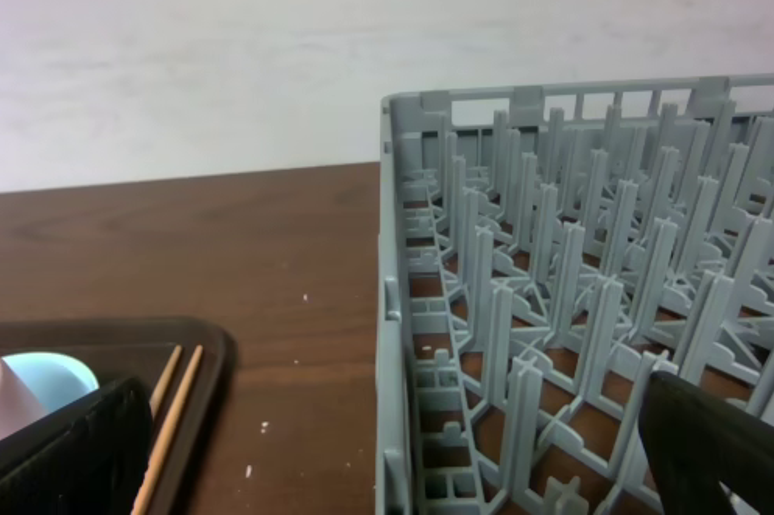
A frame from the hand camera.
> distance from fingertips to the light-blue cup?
Approximately 256 millimeters
